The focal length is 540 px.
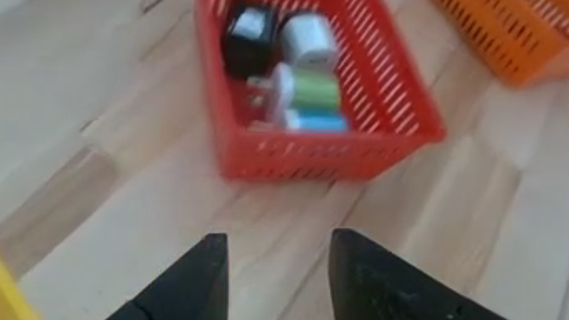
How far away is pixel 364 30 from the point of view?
328 millimetres

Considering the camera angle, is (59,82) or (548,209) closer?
(59,82)

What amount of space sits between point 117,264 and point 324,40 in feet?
0.576

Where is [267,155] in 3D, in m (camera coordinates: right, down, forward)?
(-0.009, -0.002, 0.260)

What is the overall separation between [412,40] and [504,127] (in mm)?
90

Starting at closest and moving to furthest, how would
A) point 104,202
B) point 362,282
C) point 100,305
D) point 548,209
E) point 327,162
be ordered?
point 362,282 < point 100,305 < point 104,202 < point 327,162 < point 548,209

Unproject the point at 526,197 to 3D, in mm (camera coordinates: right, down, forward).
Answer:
(148, 23, 347)

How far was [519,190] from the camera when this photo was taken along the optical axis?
349 mm

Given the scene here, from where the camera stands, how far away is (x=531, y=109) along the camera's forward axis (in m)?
0.403

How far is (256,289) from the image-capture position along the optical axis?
9.98 inches

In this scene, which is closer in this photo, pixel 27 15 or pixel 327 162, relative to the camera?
pixel 327 162

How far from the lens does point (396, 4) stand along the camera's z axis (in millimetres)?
431

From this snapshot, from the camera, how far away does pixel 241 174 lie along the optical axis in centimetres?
27.9

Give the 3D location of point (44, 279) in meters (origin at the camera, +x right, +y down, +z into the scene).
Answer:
(-0.104, 0.052, 0.224)

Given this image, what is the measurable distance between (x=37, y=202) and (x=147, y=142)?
0.065 m

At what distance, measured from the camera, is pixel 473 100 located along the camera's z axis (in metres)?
0.387

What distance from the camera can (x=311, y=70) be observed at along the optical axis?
30.6 cm

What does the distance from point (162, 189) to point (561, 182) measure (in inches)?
10.19

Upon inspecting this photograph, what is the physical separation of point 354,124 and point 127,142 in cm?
13.3

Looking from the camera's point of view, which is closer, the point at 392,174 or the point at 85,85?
the point at 85,85

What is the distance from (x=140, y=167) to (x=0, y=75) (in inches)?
3.66

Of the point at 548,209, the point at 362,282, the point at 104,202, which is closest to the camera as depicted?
the point at 362,282

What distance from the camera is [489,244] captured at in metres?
0.315
